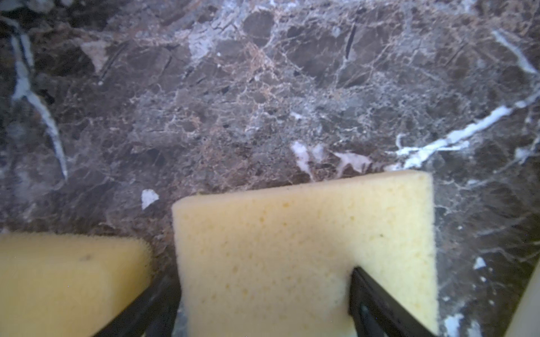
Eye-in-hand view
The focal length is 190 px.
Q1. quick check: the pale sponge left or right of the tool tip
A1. right

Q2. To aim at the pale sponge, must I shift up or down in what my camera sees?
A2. up

